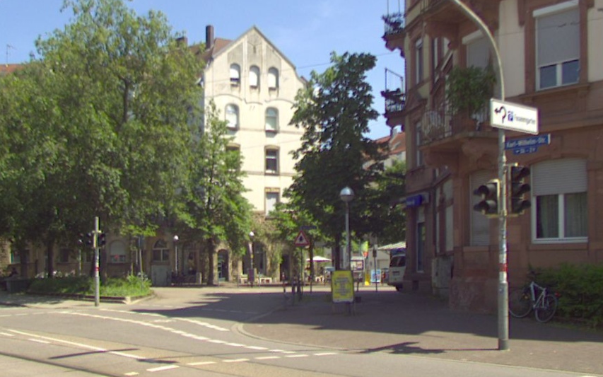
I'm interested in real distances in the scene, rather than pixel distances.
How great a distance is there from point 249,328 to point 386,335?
14.0ft

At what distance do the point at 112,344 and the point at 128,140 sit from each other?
54.8ft

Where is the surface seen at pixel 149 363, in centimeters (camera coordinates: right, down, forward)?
(-228, 255, 1022)

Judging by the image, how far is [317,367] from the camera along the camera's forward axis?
10507 millimetres

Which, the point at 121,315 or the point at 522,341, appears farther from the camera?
the point at 121,315

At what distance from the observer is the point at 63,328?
1695 centimetres

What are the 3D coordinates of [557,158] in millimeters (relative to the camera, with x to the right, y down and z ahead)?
(6180, -666, 18355)

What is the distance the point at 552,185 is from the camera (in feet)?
60.5

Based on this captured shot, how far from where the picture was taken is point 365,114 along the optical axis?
31.7 meters

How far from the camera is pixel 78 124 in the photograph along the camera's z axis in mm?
31141

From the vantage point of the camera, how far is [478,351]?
1276 centimetres

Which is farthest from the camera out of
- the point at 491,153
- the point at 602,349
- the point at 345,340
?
the point at 491,153

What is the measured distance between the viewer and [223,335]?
16.5 m

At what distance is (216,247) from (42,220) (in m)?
17.2

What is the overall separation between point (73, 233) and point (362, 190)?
1716 cm

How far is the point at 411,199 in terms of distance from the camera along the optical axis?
1245 inches

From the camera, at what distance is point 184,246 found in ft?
172

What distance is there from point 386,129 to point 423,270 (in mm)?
6743

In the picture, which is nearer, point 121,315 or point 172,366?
point 172,366

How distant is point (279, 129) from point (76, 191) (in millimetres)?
32906

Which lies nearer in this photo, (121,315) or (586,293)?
(586,293)

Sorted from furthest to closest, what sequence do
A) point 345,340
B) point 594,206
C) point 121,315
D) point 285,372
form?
1. point 121,315
2. point 594,206
3. point 345,340
4. point 285,372

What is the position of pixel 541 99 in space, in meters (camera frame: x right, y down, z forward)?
(5.89, -2.10, 18.80)
